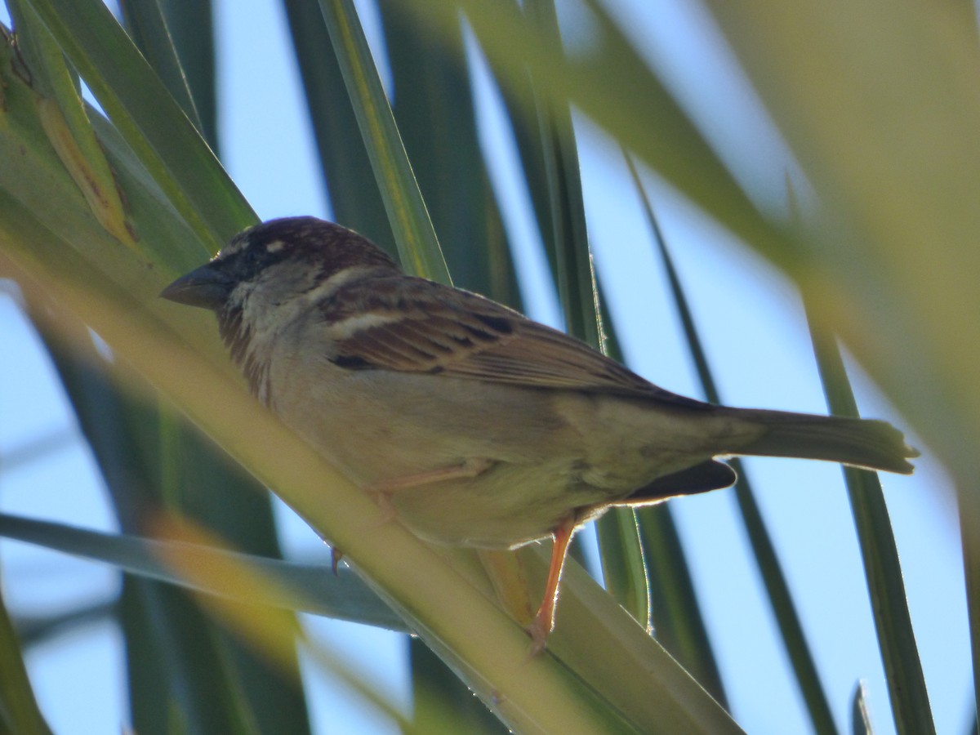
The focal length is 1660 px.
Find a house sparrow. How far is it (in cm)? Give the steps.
Position in the image: (478, 398)
Opposite edges: (167, 293), (907, 469)
Span in pixels = sqrt((907 - 167)^2 + (469 - 293)^2) = 761 px
Real span ≈ 14.5 cm
Distance from the camera = focal length * real span / span in pixels = 1660 * 14.5 / 761 = 31.6 cm
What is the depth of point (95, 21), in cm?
23.5
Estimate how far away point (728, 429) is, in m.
0.30
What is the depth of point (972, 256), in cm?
12.7
